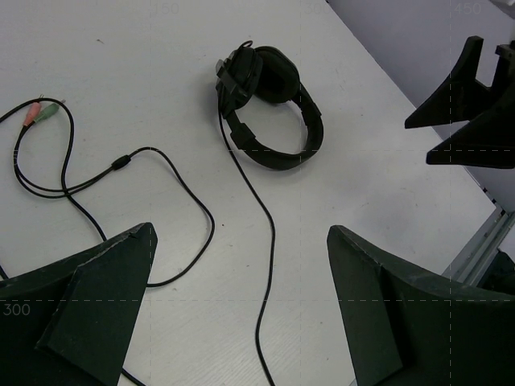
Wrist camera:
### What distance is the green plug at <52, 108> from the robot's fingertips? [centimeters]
Close to 31.4 cm.

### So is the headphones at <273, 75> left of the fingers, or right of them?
Should be right.

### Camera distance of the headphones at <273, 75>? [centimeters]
Somewhere near 46.2 cm.

